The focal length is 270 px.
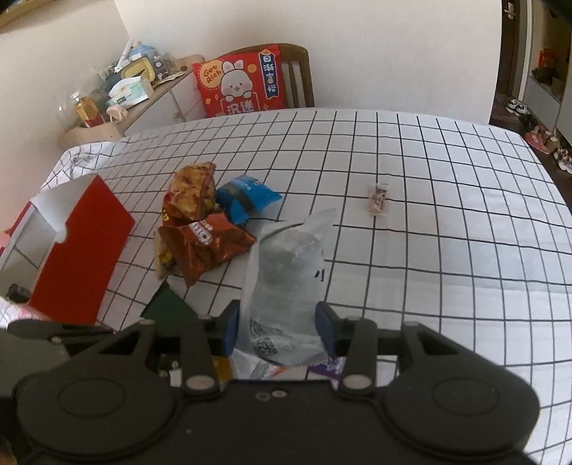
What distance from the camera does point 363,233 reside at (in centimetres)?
28.0

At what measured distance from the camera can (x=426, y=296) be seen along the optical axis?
0.223 meters

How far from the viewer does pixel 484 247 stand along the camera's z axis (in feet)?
0.762

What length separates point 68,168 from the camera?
0.547 meters

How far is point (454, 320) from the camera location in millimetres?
201

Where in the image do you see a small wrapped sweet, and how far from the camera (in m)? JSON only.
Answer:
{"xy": [377, 198], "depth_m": 0.294}

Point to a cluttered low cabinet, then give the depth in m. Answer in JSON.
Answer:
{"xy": [122, 103], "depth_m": 0.698}

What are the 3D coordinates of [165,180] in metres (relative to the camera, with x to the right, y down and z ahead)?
(-0.203, -0.112, 0.428)

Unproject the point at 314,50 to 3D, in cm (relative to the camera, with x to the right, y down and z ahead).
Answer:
(13.0, -75.7, 83.7)

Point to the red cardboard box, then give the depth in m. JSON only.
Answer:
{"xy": [75, 246], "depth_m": 0.264}

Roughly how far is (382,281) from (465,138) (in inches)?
12.34

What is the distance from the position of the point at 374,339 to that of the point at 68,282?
339 mm

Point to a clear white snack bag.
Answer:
(286, 283)

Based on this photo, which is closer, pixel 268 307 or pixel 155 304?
pixel 268 307

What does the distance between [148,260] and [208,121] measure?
1.171 ft

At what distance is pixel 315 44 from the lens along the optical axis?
812mm

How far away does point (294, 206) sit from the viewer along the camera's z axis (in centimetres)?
32.4

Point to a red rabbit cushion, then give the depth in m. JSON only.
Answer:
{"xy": [243, 83], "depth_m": 0.874}

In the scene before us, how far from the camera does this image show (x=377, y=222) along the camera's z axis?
0.931 feet

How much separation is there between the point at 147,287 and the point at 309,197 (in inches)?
9.14

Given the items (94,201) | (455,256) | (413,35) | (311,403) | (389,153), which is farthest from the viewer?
(413,35)

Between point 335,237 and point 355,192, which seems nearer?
point 335,237
